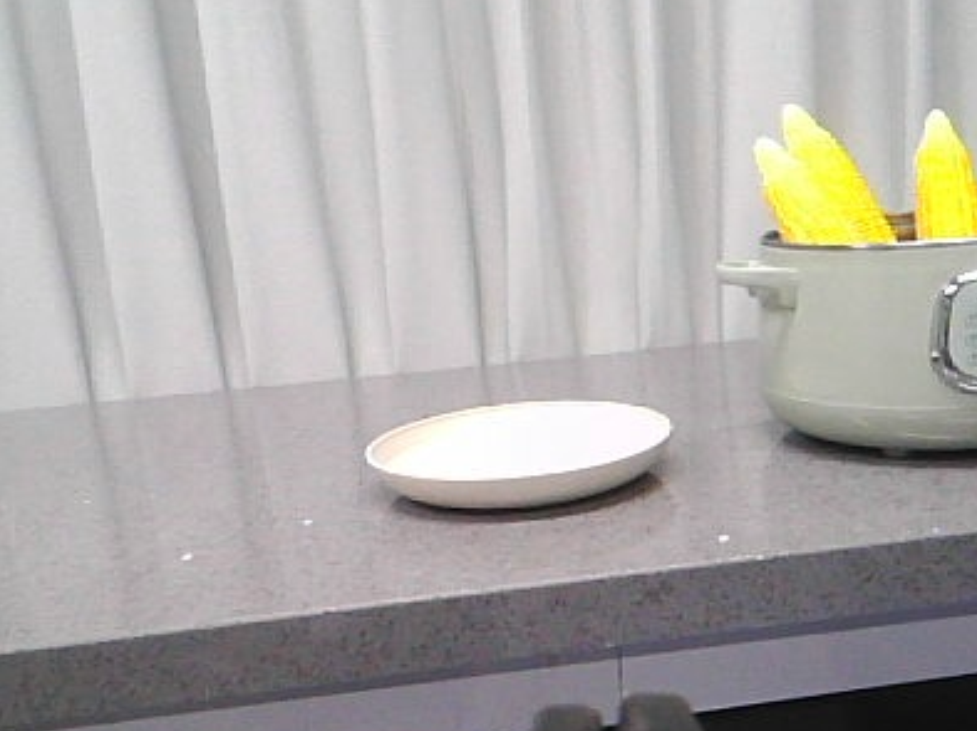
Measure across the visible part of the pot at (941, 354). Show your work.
Actual size ≈ 12.1 cm
Edge pixels: (937, 242), (946, 448)
Size in the image = √((946 - 937)² + (448 - 242)²) = 206 px
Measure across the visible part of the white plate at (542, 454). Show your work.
Actual size ≈ 18.8 cm
Edge pixels: (365, 454), (660, 454)
Size in the image = 660 - 365 = 295 px
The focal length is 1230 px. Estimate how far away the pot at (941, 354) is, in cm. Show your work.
Distance = focal length · actual size / size in the image = 1230 · 12.1 / 206 = 72.2 cm
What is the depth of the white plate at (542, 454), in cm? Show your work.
Distance = focal length · actual size / size in the image = 1230 · 18.8 / 295 = 78.4 cm
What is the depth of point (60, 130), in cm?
112.3
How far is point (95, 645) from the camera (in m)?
0.583
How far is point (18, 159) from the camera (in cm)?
111.5
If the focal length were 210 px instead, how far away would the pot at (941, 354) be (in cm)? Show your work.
Distance = focal length · actual size / size in the image = 210 · 12.1 / 206 = 12.3 cm
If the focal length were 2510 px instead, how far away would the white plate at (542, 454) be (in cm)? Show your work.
Distance = focal length · actual size / size in the image = 2510 · 18.8 / 295 = 160.0 cm
